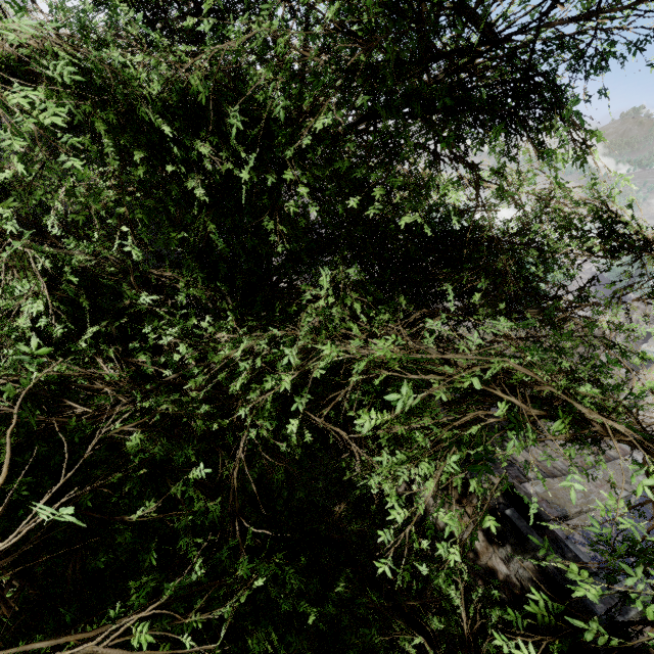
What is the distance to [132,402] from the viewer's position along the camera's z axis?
3.12 metres

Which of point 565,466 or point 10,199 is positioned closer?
point 10,199

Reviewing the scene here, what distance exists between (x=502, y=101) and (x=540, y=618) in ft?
10.0

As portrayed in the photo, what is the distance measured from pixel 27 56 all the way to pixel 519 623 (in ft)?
15.4

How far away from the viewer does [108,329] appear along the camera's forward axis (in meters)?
3.90

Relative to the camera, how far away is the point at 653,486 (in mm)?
1946

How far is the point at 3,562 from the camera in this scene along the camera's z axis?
1.22m

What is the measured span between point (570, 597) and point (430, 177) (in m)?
5.03

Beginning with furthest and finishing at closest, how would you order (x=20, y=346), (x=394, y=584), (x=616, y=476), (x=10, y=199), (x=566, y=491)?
(x=616, y=476) > (x=566, y=491) > (x=394, y=584) > (x=10, y=199) > (x=20, y=346)

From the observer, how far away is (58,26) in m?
1.95

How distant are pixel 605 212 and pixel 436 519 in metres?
5.45

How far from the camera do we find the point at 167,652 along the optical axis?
55.2 inches

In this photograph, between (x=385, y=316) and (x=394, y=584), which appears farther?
(x=394, y=584)

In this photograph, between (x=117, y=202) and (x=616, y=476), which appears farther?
(x=616, y=476)

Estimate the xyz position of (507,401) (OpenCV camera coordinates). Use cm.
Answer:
(109, 45, 198)

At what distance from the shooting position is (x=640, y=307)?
1310 inches

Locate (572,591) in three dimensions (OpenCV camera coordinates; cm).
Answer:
(289, 311, 384)

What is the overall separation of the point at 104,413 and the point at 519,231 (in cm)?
652

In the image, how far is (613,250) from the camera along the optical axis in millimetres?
4152

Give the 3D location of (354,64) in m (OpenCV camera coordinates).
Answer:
(0.15, -1.43, 1.79)

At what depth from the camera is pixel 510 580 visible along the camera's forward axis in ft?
15.3

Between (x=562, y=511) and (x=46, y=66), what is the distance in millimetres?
15173

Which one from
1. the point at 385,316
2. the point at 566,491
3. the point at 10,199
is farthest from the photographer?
the point at 566,491
